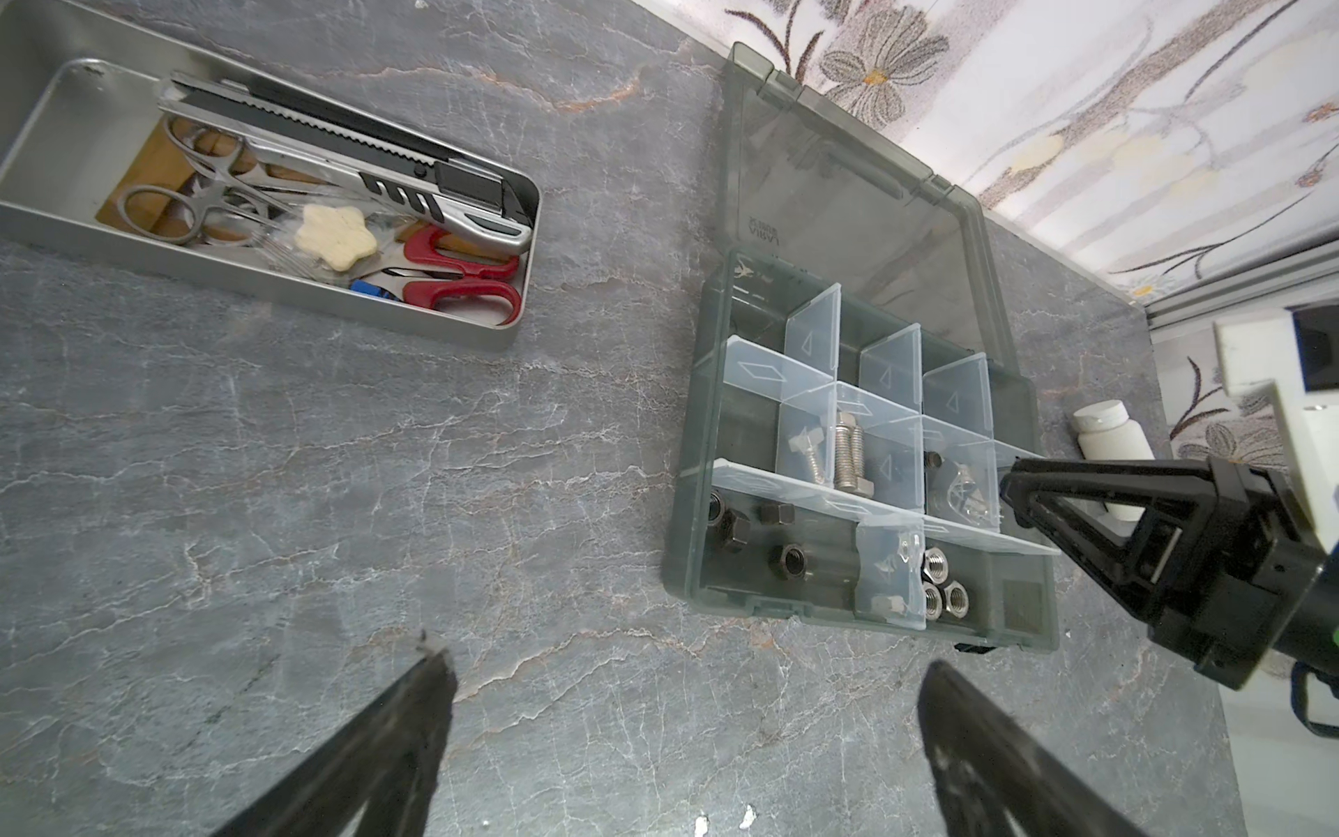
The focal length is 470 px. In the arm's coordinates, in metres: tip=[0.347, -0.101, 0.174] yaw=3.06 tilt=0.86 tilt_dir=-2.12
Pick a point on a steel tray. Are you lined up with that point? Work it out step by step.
Steel tray: pixel (500, 337)
Where the gripper would land, going straight down: (534, 605)
Error right in the image ≈ -0.030 m
Error up in the image ≈ 0.120 m
Image right, in the arm's axes = (cos(yaw), sin(yaw)) = (cos(3.06), sin(3.06)) = (-0.997, 0.082)
Image up, in the arm's axes = (-sin(yaw), cos(yaw)) = (-0.082, -0.997)
Move = error right × image right + error up × image up = -0.030 × (-0.997, 0.082) + 0.120 × (-0.082, -0.997) = (0.020, -0.122) m
New position = tip + move = (0.347, -0.101) + (0.020, -0.122) = (0.367, -0.223) m
Distance to move = √(0.020² + (-0.122)²) = 0.124 m
Lined up (within 0.02 m)? 0.124 ≥ 0.02, so no
